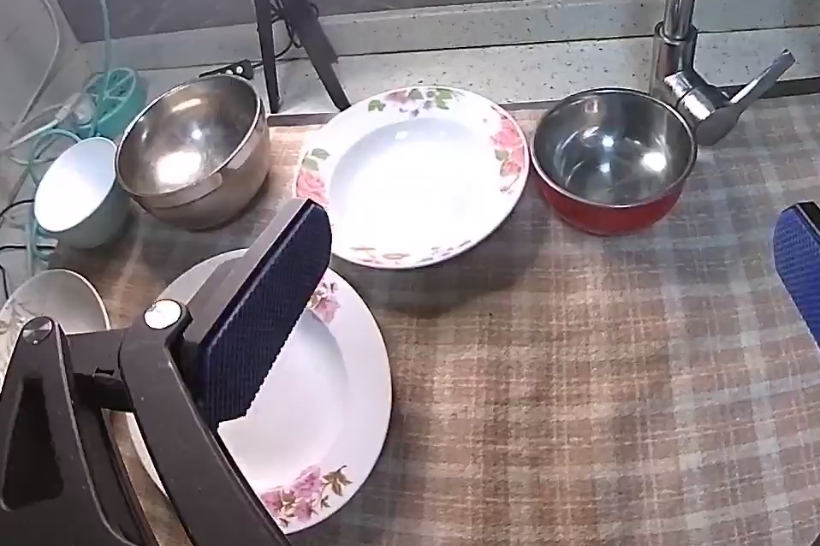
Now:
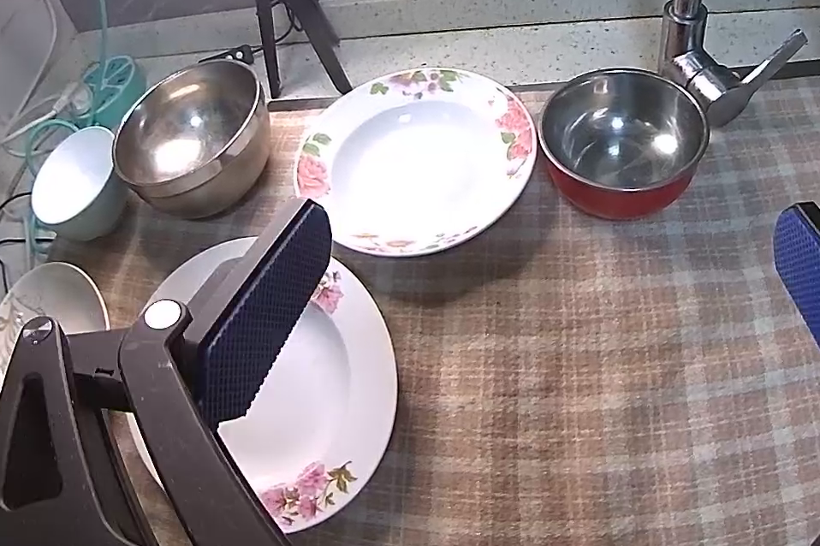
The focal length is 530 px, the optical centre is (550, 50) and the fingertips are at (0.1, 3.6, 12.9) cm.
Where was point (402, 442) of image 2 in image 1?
[396, 448]
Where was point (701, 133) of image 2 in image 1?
[689, 151]
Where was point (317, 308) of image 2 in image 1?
[314, 317]
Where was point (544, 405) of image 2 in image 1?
[535, 413]
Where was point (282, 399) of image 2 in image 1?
[281, 402]
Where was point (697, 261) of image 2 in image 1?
[685, 275]
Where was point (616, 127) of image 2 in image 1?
[607, 145]
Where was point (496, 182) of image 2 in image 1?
[490, 198]
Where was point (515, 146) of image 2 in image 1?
[508, 163]
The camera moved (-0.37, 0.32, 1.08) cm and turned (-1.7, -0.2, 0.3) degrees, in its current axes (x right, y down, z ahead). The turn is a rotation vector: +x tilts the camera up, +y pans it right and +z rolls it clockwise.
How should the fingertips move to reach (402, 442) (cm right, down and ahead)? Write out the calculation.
In image 1: (396, 448)
Lens distortion: too large to triangulate
Estimated depth ~ 23.3 cm
Right of the camera ~ -8.5 cm
Down from the camera ~ 22.4 cm
From the fingertips = (right, down, depth) - fingertips = (-8.5, 22.4, 23.3) - (0.1, 3.6, 12.9) = (-8.6, 18.8, 10.4) cm
If I closed now, would that point be between the fingertips? no
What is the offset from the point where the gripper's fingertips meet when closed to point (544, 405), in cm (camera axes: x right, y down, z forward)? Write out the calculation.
In image 1: (535, 413)
Lens distortion: too large to triangulate
Estimated depth ~ 25.4 cm
Right of the camera ~ -0.3 cm
Down from the camera ~ 20.3 cm
From the fingertips = (right, down, depth) - fingertips = (-0.3, 20.3, 25.4) - (0.1, 3.6, 12.9) = (-0.4, 16.7, 12.5) cm
If I closed now, would that point be between the fingertips? no
